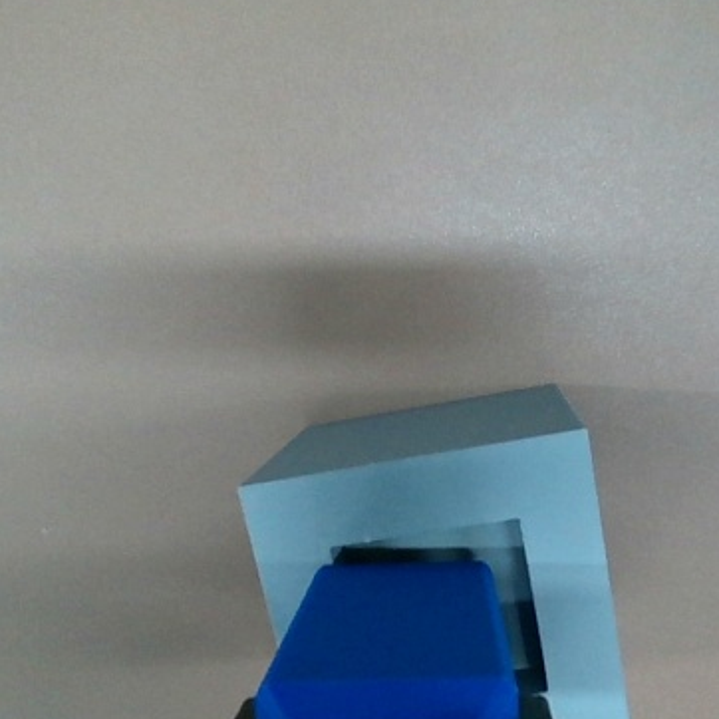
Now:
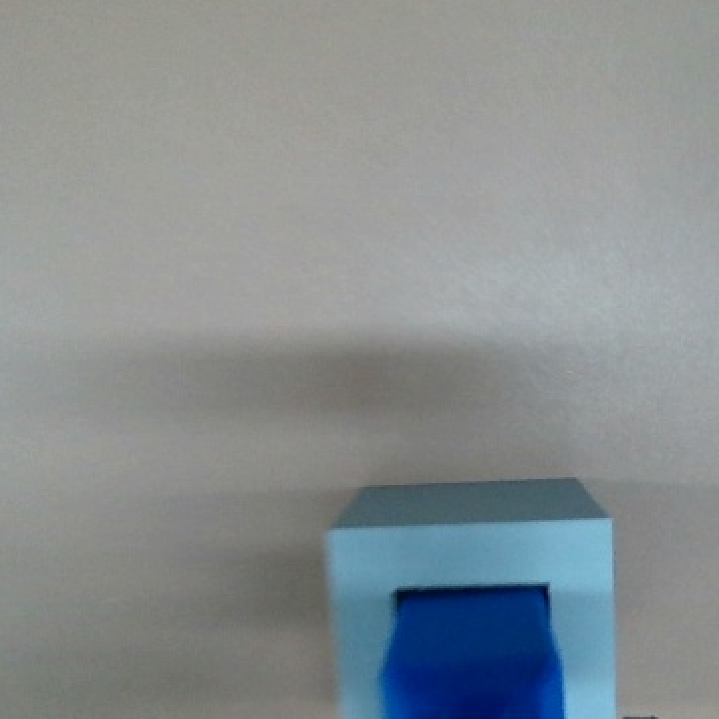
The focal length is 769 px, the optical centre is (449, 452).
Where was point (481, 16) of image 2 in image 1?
out of view
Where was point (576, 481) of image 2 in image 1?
[559, 406]
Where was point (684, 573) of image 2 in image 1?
[688, 510]
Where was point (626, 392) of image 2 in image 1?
[618, 295]
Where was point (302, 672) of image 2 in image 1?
[245, 639]
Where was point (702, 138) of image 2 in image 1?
out of view
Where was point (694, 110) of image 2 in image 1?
out of view
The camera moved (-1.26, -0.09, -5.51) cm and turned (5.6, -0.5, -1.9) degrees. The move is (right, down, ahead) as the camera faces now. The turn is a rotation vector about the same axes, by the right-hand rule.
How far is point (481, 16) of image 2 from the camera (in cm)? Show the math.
Same point in image 1: out of view, so can't triangulate
Estimated depth ≈ 30.6 cm
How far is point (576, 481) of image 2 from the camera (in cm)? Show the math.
Same point in image 1: (559, 406)
Lens distortion: small
With the camera's turn undone = (559, 406) rotated by (-5.6, 0.5, 1.9) degrees = (566, 485)
Shift in x = 566 - 576 = -10 px
Pixels from centre = 566 - 449 = 117 px
Depth = (focal length * move right - pixels from centre * move ahead) / shift = (769 * (-1.26) - 117 * (-5.51)) / (-10) = (-968.94 - (-644.67)) / (-10) = -324.27 / (-10) = 32.4 cm
